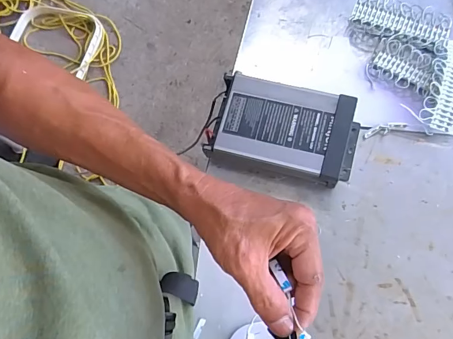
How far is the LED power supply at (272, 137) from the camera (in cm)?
49.5
